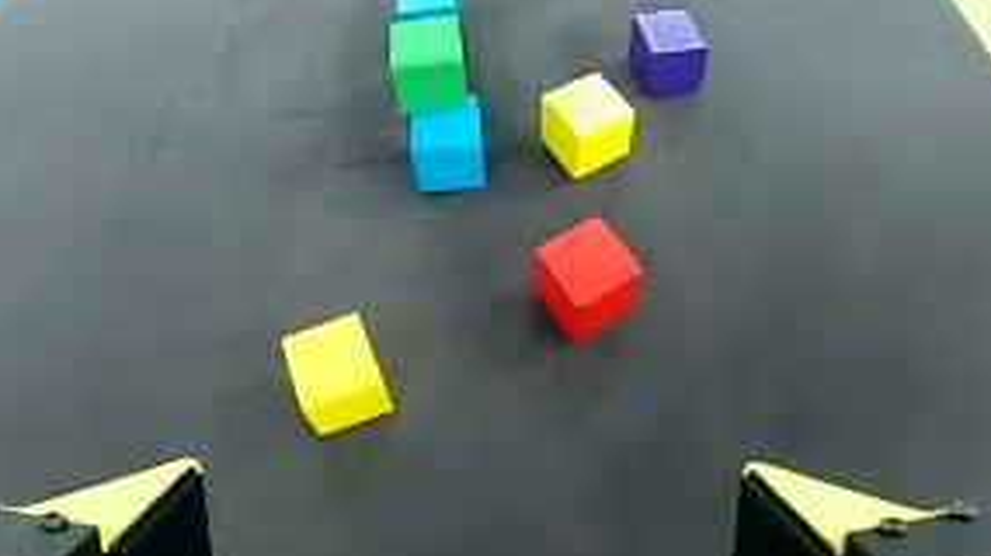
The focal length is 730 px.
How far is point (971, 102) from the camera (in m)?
0.350
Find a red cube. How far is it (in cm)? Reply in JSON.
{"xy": [585, 269], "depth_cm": 27.0}
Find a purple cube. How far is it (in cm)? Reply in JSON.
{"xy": [662, 43], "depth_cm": 34.0}
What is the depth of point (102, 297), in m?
0.308
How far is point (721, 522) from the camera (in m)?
0.236
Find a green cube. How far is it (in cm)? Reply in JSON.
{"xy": [429, 43], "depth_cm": 30.6}
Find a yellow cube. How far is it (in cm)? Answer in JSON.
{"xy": [332, 356], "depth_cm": 25.5}
